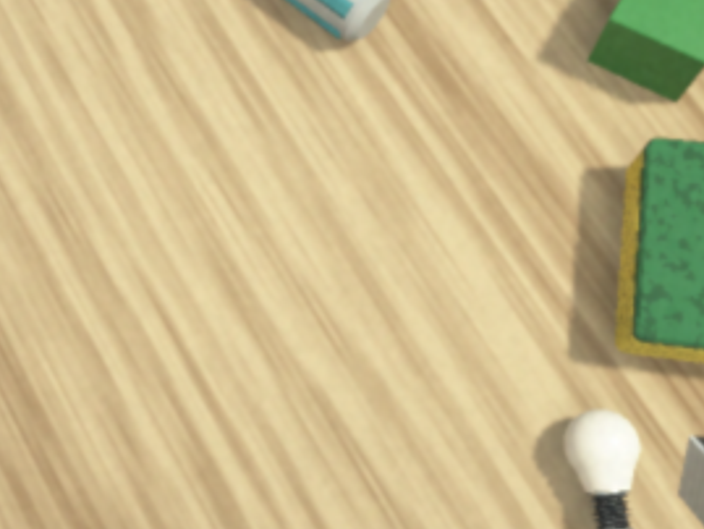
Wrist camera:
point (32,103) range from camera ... 14.3 in
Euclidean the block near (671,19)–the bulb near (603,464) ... 5.3 in
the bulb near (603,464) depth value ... 12.5 in
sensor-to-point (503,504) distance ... 13.1 in
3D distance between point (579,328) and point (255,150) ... 4.7 in
